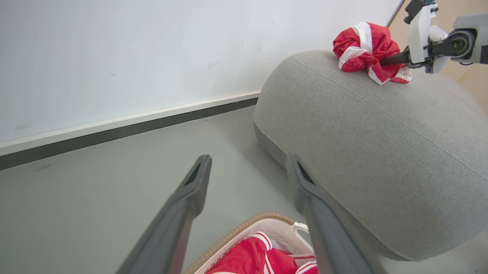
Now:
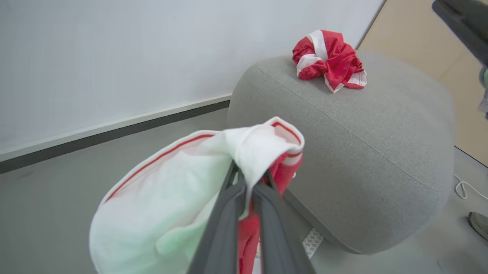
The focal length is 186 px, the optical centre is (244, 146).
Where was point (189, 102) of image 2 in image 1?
[211, 99]
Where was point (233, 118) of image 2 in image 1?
[262, 114]
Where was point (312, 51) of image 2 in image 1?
[358, 45]
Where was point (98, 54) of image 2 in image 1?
[129, 39]
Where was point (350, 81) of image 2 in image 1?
[396, 75]
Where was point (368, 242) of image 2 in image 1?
[422, 247]
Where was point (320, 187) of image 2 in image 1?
[368, 186]
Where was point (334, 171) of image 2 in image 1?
[387, 168]
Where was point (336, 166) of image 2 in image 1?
[390, 162]
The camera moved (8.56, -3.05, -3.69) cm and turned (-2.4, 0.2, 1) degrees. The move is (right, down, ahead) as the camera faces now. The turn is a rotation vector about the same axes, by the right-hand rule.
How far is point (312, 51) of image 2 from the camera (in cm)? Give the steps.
In image 1: (358, 45)
Lens distortion: small
Without the rotation = (358, 45) rotated by (2.4, -0.2, -1) degrees = (358, 33)
Shift in x = 358 - 312 = 46 px
Pixels from centre = 358 - 244 = 114 px
Depth = (focal length × move right - pixels from centre × move ahead) / shift = (186 × 8.56 - 114 × (-3.69)) / 46 = (1592.16 - (-420.66)) / 46 = 2012.82 / 46 = 43.8 cm
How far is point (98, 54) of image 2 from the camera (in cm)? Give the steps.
In image 1: (129, 39)
Lens distortion: too large to triangulate
Estimated depth ≈ 42.6 cm
